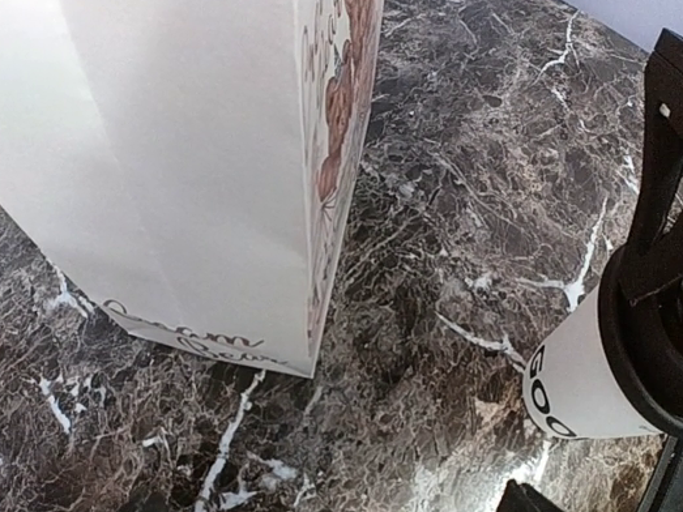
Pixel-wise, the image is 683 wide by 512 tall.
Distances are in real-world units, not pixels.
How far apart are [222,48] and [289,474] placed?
20.6 cm

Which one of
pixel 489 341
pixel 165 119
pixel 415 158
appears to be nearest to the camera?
pixel 165 119

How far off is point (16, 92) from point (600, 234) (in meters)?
0.343

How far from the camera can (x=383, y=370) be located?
24.0cm

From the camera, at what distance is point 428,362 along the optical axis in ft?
0.801

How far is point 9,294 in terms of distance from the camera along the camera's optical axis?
24.5 centimetres

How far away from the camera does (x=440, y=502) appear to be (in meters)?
0.207

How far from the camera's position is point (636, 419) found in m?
0.141

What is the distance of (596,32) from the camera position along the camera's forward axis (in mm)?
447

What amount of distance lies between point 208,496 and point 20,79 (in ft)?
0.679

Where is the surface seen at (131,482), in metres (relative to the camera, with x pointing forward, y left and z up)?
(0.200, 0.112, -0.120)

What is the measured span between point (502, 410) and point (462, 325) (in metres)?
0.055

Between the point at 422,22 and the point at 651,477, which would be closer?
the point at 651,477

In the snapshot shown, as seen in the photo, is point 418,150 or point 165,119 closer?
point 165,119

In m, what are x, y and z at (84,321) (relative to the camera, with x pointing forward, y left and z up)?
(0.241, 0.157, -0.039)

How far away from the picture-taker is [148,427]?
0.216m

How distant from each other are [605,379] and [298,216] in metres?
0.136

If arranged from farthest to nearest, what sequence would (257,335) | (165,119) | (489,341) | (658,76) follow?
(489,341), (257,335), (658,76), (165,119)

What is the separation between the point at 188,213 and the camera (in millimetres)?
109

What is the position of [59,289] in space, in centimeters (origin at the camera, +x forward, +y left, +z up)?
(25.0, 18.2, -2.0)

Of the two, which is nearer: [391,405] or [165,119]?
[165,119]

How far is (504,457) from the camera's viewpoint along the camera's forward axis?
8.63 inches

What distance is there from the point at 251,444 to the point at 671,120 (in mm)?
232
